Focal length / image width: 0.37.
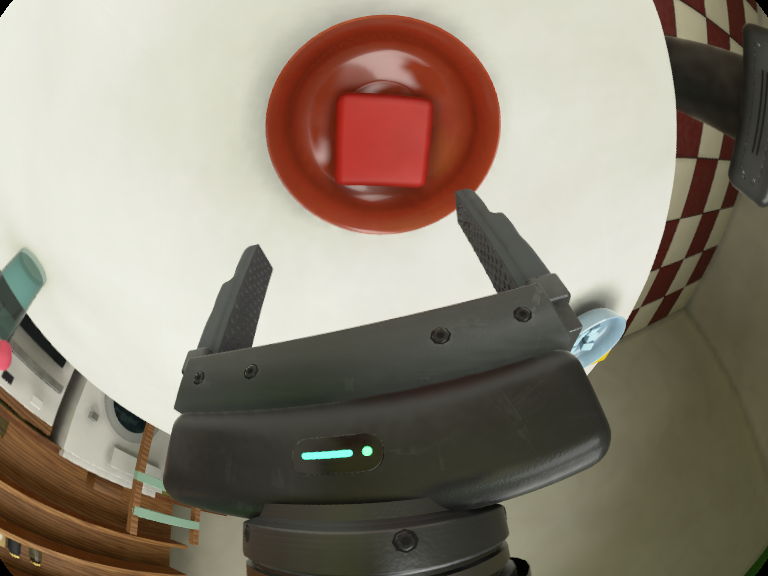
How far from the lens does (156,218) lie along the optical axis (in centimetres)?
20.2

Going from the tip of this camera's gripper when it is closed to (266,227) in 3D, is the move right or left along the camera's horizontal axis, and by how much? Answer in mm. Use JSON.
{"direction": "left", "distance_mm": 87}

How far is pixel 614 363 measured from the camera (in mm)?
1862

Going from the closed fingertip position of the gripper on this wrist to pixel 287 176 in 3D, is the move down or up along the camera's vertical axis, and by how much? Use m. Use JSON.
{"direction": "up", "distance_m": 0.039}

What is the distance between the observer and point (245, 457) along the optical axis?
5.0 centimetres

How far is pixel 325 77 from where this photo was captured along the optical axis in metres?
0.142

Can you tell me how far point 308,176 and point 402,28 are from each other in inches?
4.51

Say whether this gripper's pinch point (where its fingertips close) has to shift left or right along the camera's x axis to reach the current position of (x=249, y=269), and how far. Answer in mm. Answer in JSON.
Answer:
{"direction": "left", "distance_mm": 54}

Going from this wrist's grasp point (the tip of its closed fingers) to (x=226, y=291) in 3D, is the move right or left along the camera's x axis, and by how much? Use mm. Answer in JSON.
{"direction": "left", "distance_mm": 60}

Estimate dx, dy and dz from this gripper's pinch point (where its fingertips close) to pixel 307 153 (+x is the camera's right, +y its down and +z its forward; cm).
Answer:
(-3.7, -6.1, 2.4)

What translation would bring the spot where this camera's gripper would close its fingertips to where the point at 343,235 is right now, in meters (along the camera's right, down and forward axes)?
(-0.020, -0.014, 0.092)

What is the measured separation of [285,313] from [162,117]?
0.234 meters

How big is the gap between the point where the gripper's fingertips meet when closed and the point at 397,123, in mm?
78

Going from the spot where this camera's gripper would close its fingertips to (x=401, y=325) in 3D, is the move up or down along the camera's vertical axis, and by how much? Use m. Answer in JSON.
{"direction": "down", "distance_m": 0.040}

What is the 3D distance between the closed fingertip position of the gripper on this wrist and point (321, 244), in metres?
0.104

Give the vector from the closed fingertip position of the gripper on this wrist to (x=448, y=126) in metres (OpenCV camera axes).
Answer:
(0.060, -0.082, 0.022)

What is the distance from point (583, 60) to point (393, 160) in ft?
0.628

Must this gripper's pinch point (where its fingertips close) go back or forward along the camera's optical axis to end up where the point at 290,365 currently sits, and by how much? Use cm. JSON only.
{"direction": "back", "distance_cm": 8.3}

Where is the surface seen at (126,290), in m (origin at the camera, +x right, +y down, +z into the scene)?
(-0.324, 0.003, 0.252)

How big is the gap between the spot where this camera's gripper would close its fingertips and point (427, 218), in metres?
0.064
